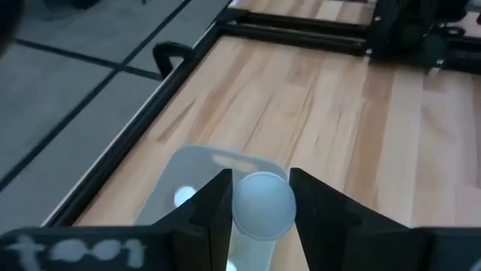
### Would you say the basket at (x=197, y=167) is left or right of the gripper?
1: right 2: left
2

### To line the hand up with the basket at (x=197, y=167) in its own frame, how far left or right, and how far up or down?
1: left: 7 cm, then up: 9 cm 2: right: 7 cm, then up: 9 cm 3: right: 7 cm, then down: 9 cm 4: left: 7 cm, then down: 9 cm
4

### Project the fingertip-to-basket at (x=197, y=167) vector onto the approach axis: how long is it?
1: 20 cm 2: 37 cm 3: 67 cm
1

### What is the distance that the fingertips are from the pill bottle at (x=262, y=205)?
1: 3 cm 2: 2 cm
2

